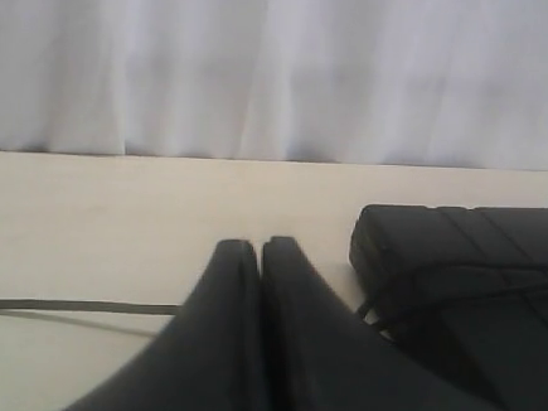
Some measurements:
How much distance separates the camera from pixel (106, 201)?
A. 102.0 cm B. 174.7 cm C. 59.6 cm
C
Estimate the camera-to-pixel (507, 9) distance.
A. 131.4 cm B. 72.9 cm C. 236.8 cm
B
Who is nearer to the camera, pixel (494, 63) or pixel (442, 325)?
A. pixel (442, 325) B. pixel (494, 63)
A
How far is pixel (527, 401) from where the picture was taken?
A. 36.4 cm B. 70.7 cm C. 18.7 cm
A
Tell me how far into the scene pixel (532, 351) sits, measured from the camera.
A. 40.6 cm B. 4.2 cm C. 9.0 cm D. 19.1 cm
A
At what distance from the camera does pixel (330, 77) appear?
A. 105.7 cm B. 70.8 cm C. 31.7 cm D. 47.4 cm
B
